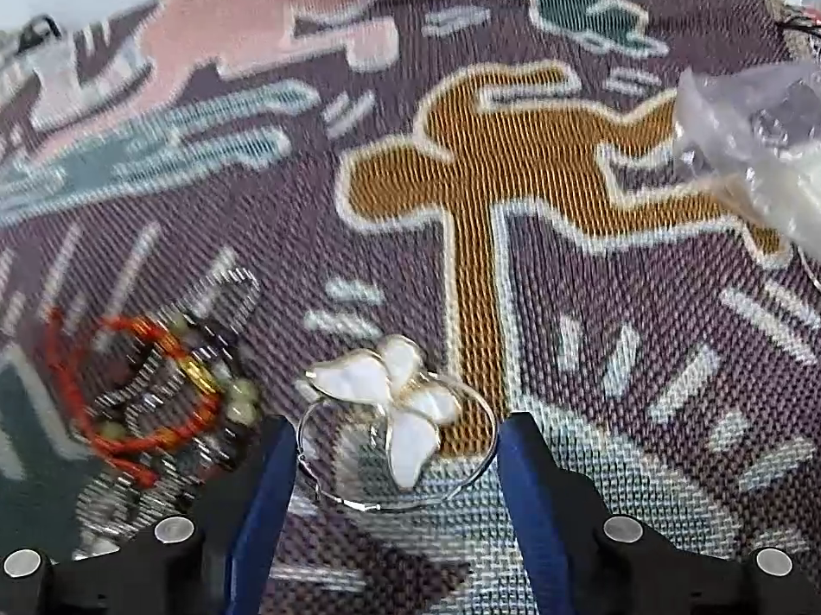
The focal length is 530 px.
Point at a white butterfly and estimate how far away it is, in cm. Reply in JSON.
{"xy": [387, 375], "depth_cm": 14.9}
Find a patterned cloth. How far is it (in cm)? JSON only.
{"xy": [430, 152], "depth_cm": 21.2}
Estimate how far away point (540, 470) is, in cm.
9.6
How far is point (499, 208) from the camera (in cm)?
18.9
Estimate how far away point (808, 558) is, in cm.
10.1
